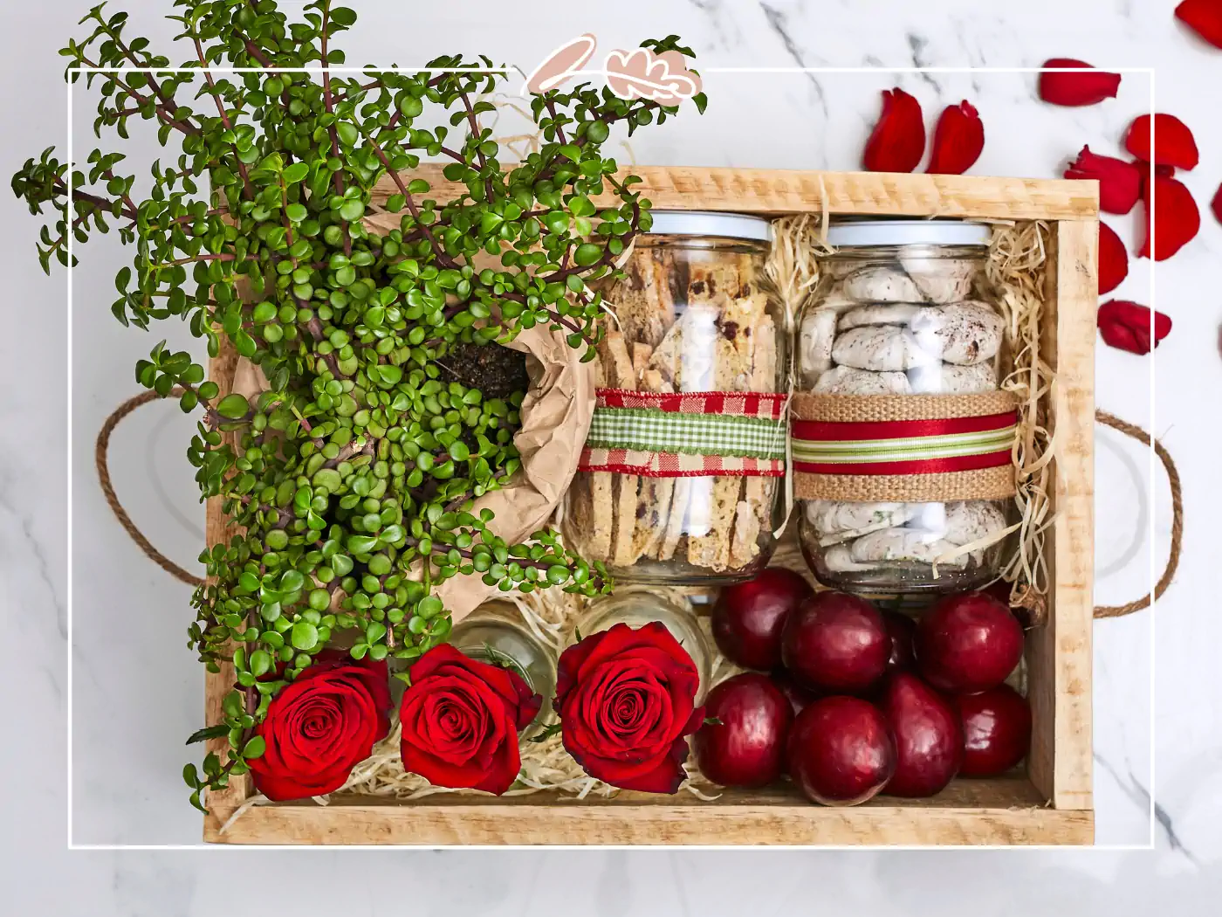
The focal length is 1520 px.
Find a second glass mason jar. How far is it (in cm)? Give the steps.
Location: (687, 409)
Edge pixels: (665, 581), (712, 214)
Apparent span = sqrt((712 - 665)**2 + (581 - 214)**2) = 370 px
Physical span ~ 16.9 cm
Distance = focal length * physical span / apparent span = 1520 * 16.9 / 370 = 69.4 cm
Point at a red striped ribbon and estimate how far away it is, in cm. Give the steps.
Location: (900, 433)
Edge pixels: (794, 445), (1007, 445)
Apparent span = 1007 - 794 = 213 px
Physical span ~ 9.7 cm
Distance = focal length * physical span / apparent span = 1520 * 9.7 / 213 = 69.2 cm
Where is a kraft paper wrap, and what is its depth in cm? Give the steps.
Location: (533, 440)
Edge pixels: (397, 217), (540, 525)
Apparent span = sqrt((540 - 397)**2 + (525 - 217)**2) = 340 px
Physical span ~ 15.0 cm
Distance = focal length * physical span / apparent span = 1520 * 15.0 / 340 = 67.1 cm
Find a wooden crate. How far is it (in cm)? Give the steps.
Location: (785, 809)
Edge pixels: (210, 839), (1096, 240)
Apparent span = sqrt((1096 - 210)**2 + (839 - 240)**2) = 1069 px
Physical span ~ 49.0 cm
Distance = focal length * physical span / apparent span = 1520 * 49.0 / 1069 = 69.7 cm
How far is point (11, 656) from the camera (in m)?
0.818
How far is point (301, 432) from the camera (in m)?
0.632
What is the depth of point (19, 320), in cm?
81.3
